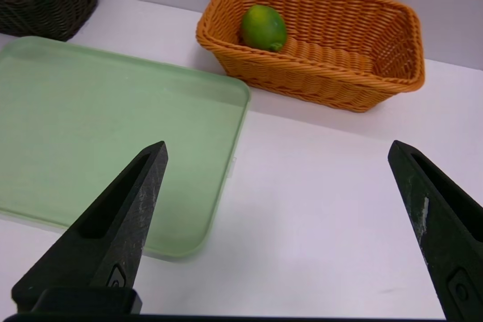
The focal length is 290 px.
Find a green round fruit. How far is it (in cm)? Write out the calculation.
Location: (264, 31)
Opposite edges: (242, 24), (286, 31)
Size in the image = √((286 - 242)² + (31 - 24)²) = 45 px
True size ≈ 6.6 cm
Distance from the camera = focal length · true size / size in the image = 290 · 6.6 / 45 = 42.5 cm
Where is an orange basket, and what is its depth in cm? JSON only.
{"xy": [359, 52], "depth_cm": 48.3}
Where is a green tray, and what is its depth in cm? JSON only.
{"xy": [71, 104], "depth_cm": 39.9}
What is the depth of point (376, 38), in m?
0.466
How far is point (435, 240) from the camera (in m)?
0.085
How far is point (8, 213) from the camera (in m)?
0.312
